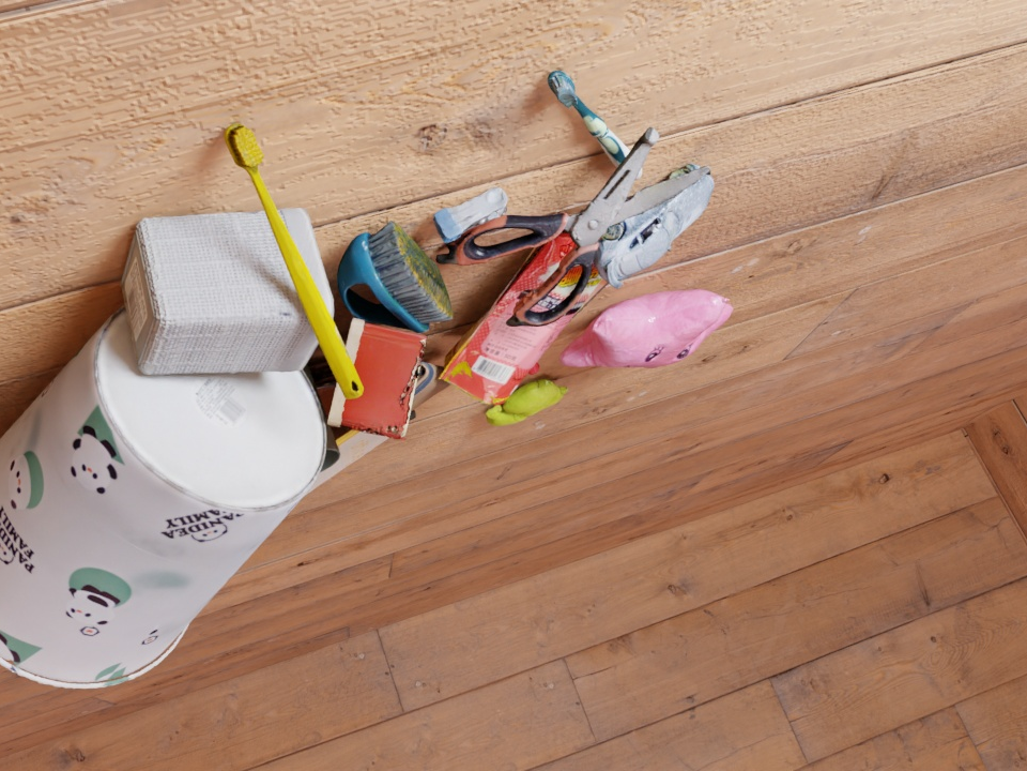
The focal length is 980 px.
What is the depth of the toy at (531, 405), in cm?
121.4
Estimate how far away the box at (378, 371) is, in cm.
81.1
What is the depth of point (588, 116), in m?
0.690
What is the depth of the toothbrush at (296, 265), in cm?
60.3
